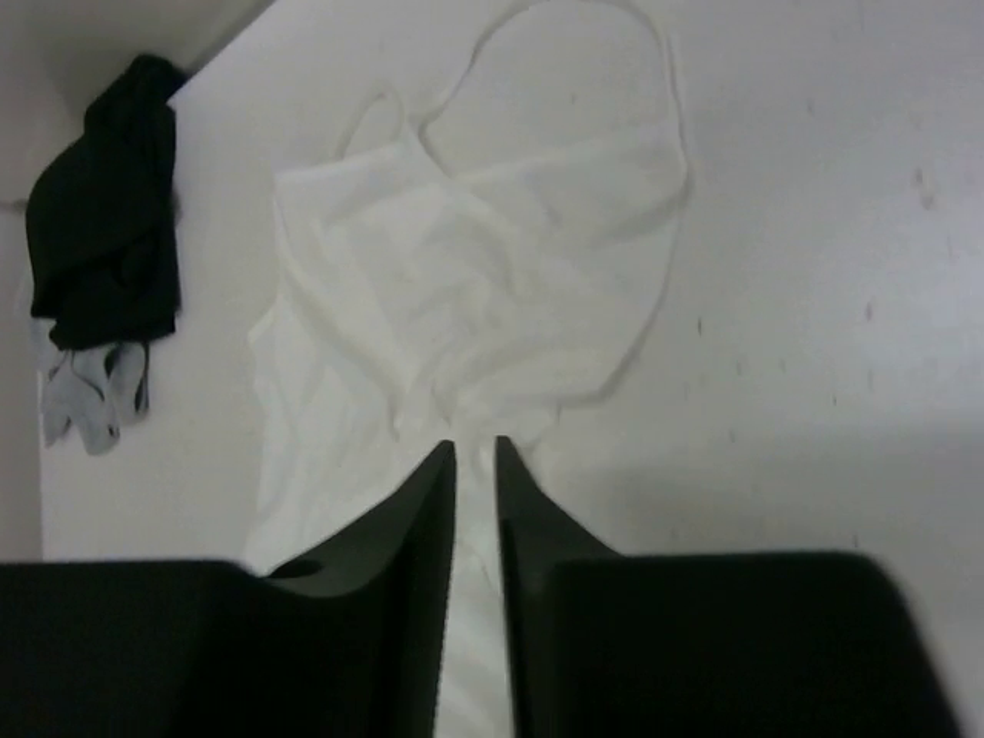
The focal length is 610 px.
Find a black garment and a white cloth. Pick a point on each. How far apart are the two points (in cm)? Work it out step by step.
Black garment: at (100, 214), depth ≈ 45.8 cm
White cloth: at (452, 306), depth ≈ 28.9 cm
Gap across the image ≈ 29.6 cm
Depth gap = 45.8 - 28.9 = 16.9 cm
Distance = sqrt(gap across the image^2 + depth gap^2) = sqrt(29.6^2 + 16.9^2) = 34.1 cm
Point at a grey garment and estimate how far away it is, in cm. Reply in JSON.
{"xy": [94, 391], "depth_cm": 50.2}
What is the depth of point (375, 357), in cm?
31.9
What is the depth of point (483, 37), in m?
0.282
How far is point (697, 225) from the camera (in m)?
0.220
